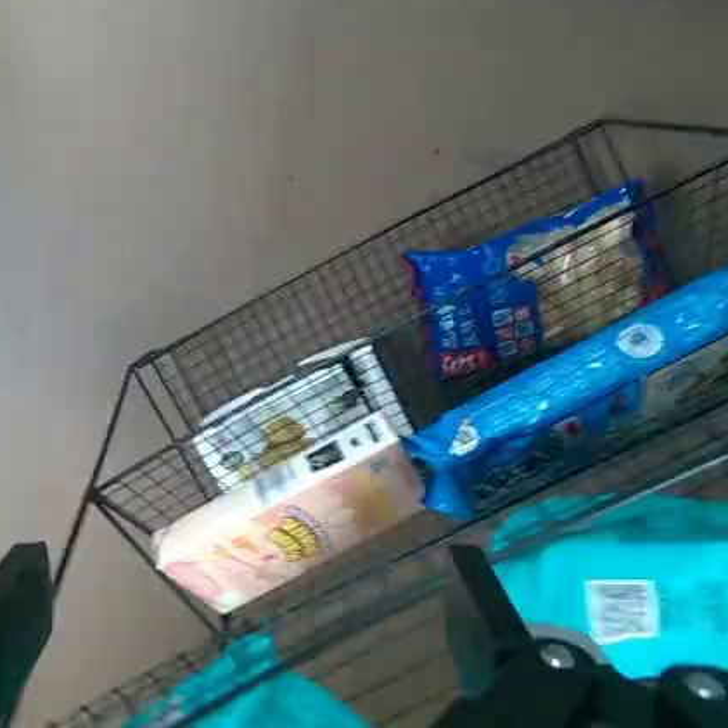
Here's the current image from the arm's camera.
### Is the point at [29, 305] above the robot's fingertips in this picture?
Yes.

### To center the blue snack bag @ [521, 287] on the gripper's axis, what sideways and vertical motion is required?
Right: 7.0 inches and up: 1.4 inches.

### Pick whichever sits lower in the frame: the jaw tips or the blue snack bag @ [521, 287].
The jaw tips.

